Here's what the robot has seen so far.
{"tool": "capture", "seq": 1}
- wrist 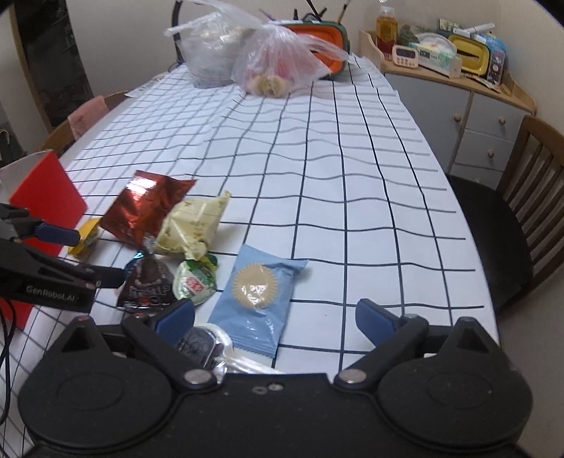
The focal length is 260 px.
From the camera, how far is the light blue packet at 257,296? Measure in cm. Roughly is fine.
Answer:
About 19 centimeters
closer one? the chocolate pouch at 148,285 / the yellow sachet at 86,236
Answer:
The chocolate pouch
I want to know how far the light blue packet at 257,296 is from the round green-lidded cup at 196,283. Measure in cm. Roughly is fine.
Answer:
About 5 centimeters
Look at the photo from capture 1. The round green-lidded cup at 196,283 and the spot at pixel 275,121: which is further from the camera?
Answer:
The spot at pixel 275,121
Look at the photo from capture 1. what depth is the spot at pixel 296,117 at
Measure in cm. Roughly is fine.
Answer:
About 40 centimeters
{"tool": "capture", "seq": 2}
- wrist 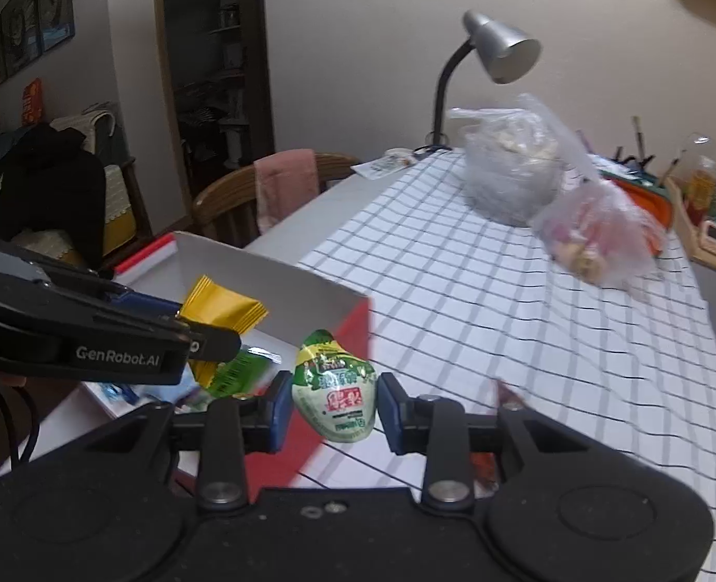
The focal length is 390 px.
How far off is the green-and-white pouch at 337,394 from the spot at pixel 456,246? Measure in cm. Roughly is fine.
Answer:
About 52 centimeters
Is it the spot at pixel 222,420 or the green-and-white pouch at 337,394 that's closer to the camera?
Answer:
The spot at pixel 222,420
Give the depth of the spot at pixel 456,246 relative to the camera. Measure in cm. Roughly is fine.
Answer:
About 62 centimeters
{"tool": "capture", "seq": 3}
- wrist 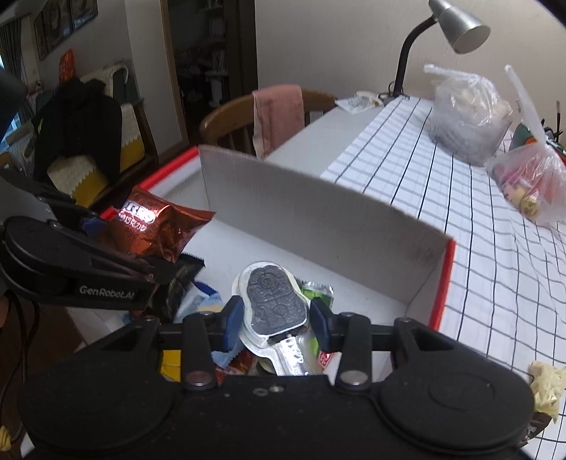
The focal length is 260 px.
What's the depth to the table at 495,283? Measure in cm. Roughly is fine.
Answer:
About 26 centimeters
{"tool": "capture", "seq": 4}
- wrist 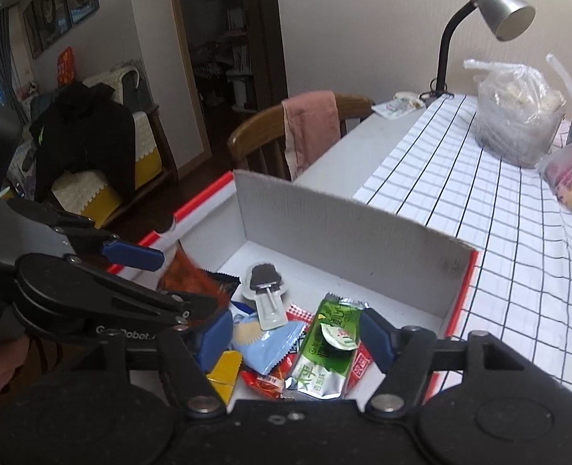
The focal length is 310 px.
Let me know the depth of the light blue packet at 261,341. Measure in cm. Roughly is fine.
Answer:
About 27 centimeters
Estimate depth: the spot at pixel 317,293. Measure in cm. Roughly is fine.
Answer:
About 35 centimeters
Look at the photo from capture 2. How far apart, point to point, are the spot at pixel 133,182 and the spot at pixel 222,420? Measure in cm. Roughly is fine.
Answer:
About 206 centimeters
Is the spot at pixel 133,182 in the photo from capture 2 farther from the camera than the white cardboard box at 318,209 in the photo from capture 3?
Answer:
Yes
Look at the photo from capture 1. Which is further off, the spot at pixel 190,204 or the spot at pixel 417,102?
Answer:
The spot at pixel 417,102
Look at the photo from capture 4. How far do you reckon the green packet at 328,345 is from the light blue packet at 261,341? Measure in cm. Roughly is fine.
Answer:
About 6 centimeters
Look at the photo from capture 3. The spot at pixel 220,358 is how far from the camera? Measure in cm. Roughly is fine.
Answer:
About 18 centimeters
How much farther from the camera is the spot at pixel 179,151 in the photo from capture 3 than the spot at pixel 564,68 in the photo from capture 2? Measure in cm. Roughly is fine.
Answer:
123 centimeters
